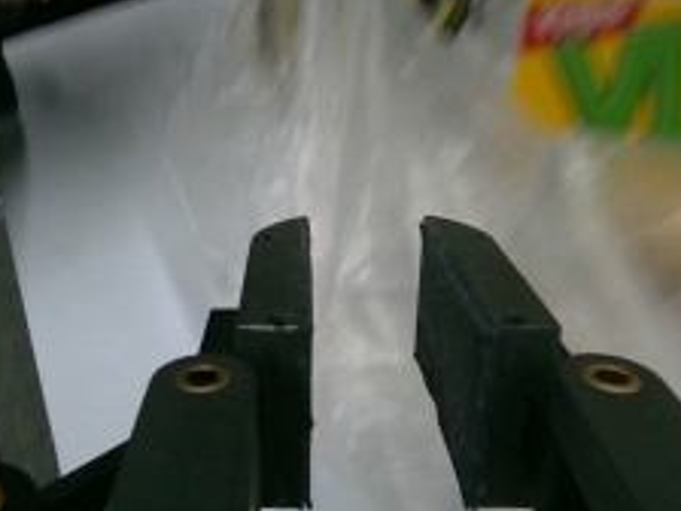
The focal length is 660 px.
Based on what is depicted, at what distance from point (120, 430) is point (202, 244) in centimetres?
5.5

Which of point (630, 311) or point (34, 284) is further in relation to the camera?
point (34, 284)

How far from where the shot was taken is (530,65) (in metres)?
0.154

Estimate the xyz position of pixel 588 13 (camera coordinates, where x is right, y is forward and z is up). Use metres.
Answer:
(0.050, 0.135, 0.049)

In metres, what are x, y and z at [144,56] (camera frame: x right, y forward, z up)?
(-0.072, 0.237, 0.073)

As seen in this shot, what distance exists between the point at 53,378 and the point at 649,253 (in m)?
0.150

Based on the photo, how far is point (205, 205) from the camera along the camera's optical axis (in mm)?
194

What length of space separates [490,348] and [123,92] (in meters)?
0.191

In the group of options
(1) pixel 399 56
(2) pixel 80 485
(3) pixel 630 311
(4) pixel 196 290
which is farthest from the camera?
(1) pixel 399 56

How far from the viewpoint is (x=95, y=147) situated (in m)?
0.213

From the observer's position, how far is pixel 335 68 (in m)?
0.200

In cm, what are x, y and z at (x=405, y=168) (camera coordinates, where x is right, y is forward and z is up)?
(1.8, 18.7, 2.5)

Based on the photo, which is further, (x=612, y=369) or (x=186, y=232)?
(x=186, y=232)

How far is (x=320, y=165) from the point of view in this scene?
0.621 feet

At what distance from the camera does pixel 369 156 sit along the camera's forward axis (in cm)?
18.9

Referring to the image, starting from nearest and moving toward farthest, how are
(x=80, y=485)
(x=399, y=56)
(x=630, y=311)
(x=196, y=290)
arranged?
1. (x=80, y=485)
2. (x=630, y=311)
3. (x=196, y=290)
4. (x=399, y=56)

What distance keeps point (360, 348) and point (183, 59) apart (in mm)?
132

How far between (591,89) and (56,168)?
0.525ft

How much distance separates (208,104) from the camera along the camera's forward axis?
0.216 metres

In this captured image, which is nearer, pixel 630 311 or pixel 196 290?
pixel 630 311

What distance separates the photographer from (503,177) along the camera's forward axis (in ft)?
0.589

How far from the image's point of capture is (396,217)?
0.179 m
